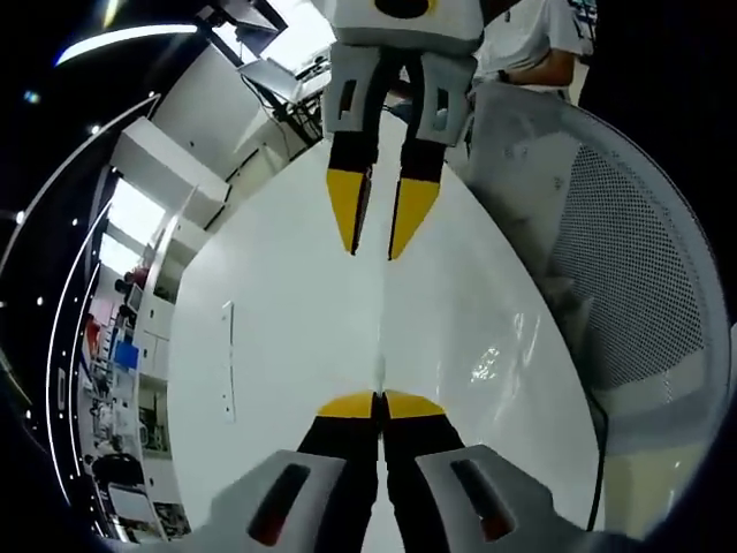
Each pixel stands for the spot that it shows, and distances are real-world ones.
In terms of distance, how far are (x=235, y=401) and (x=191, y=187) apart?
3.951 meters

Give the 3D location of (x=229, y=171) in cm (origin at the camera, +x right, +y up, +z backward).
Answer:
(-288.6, 210.4, -386.5)

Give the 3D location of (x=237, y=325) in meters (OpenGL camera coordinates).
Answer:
(-0.322, -0.111, -0.497)

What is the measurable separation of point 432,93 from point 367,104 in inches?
1.43

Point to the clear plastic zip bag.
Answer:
(381, 356)

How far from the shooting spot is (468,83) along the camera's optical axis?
0.314ft

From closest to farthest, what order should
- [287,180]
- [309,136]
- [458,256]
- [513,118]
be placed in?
[513,118], [458,256], [287,180], [309,136]

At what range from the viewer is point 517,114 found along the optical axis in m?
0.203

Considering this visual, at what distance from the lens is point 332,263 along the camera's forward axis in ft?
1.375

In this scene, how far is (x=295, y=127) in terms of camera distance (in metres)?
0.800

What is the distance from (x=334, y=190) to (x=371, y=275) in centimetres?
23.9

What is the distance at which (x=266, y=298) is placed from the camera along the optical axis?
0.477 m

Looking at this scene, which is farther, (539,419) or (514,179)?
(514,179)

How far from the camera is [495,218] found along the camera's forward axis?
317 mm

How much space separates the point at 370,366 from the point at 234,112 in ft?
15.433

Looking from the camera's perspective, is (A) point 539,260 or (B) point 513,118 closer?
(B) point 513,118

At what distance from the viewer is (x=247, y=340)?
45.7 centimetres

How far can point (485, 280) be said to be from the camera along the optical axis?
278 mm
